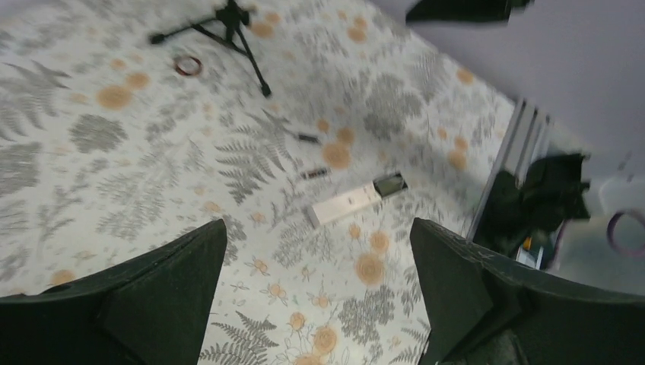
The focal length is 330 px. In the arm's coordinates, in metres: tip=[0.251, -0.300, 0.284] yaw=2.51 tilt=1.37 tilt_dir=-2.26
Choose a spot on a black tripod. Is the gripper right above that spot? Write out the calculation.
Black tripod: pixel (233, 17)
Spot straight below the gripper: (258, 307)
Offset right in the picture ~ -0.080 m
Offset up in the picture ~ 0.382 m
Picture right, in the arm's axes = (cos(yaw), sin(yaw)) = (cos(2.51), sin(2.51)) = (-0.807, 0.590)
Picture up, in the arm's axes = (-sin(yaw), cos(yaw)) = (-0.590, -0.807)
Move = offset right * picture right + offset up * picture up = -0.080 * (-0.807, 0.590) + 0.382 * (-0.590, -0.807) = (-0.161, -0.355) m
New position = tip + move = (0.251, -0.300) + (-0.161, -0.355) = (0.090, -0.655) m
Length of the move = sqrt((-0.161)**2 + (-0.355)**2) = 0.390 m
Lined up (within 0.02 m)? 0.390 >= 0.02, so no
